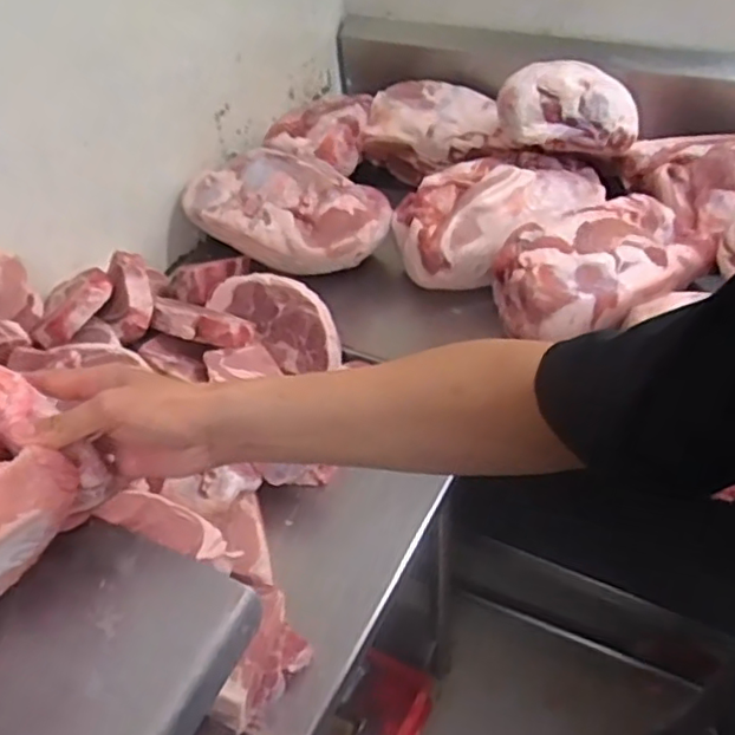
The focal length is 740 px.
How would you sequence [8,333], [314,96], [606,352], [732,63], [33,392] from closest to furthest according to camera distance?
1. [606,352]
2. [33,392]
3. [8,333]
4. [732,63]
5. [314,96]

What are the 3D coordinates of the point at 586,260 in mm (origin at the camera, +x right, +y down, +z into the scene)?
(312, -152, 1047)

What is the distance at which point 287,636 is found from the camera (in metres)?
0.81

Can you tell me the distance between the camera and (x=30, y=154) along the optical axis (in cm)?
107.3

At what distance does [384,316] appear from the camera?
3.976 feet

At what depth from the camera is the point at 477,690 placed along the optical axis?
1665 mm

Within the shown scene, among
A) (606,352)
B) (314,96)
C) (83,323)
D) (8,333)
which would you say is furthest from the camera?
(314,96)

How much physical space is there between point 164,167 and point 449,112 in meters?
0.54

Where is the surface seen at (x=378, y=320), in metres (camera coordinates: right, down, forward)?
(0.018, -0.076, 1.204)

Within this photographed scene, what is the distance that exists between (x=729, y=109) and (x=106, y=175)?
1089mm

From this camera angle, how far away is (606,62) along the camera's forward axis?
1.37 meters

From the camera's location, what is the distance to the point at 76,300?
3.371ft

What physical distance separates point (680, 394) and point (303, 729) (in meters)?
0.55

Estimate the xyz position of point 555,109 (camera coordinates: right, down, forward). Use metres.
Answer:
(0.299, -0.410, 1.170)

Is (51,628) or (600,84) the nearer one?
(51,628)

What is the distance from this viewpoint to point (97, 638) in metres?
0.47

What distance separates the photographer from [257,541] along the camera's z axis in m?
0.90

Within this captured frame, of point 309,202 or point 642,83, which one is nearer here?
point 309,202

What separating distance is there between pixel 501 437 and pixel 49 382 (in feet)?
1.04

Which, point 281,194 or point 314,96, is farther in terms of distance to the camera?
point 314,96

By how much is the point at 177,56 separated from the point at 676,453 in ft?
3.46

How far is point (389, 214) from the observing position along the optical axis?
4.015ft

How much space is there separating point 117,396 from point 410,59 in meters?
1.38
